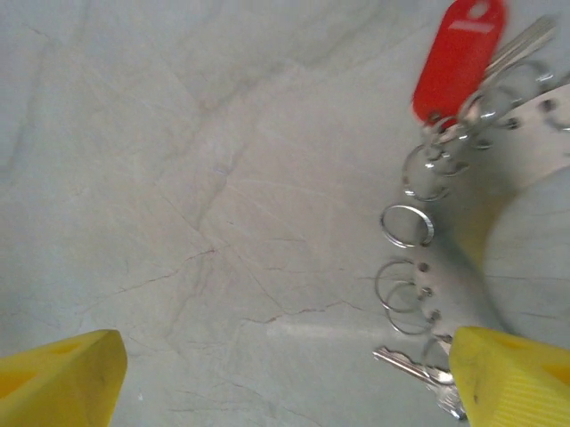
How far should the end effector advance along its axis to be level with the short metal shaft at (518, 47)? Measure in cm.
about 7.1 cm
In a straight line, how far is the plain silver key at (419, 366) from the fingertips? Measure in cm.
about 10.7 cm
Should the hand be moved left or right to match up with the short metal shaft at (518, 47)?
right
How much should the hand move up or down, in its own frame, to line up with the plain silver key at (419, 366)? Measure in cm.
down: 6.8 cm
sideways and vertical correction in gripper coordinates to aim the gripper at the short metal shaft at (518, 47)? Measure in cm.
right: 8.4 cm and up: 7.1 cm
